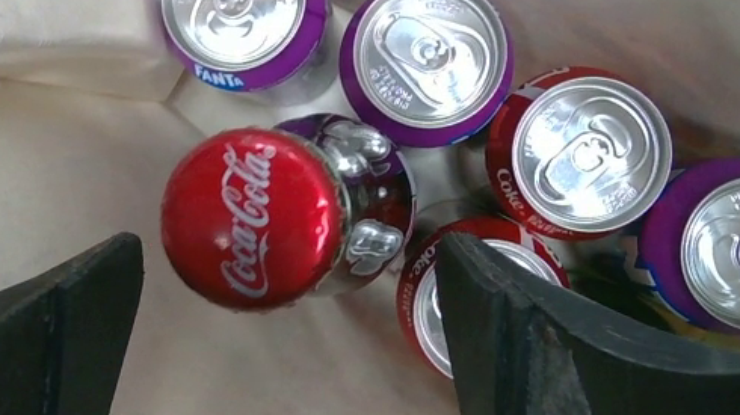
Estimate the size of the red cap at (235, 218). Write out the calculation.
Actual size ≈ 2.6 cm
Edge pixels: (162, 218), (342, 218)
Size in pixels = 342 − 162 = 180 px
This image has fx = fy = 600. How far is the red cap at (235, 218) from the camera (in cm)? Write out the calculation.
Depth = focal length × actual size ÷ size in pixels = 600 × 2.6 ÷ 180 = 8.7 cm
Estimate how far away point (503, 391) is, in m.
0.101
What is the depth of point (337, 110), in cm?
32.5
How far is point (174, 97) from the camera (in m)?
0.319
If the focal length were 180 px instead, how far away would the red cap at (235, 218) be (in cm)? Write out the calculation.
Depth = focal length × actual size ÷ size in pixels = 180 × 2.6 ÷ 180 = 2.6 cm
